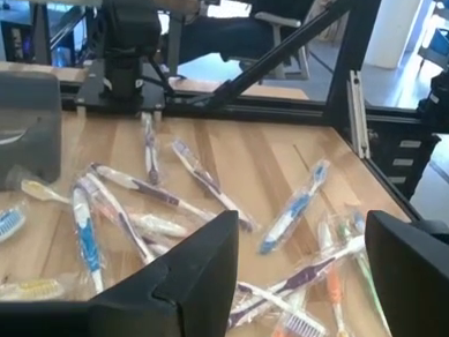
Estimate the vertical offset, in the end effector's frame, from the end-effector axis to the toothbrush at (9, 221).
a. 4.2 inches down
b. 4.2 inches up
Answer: a
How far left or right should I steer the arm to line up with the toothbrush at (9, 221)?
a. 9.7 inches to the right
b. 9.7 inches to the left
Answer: b
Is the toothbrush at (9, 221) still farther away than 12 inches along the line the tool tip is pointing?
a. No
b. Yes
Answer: a
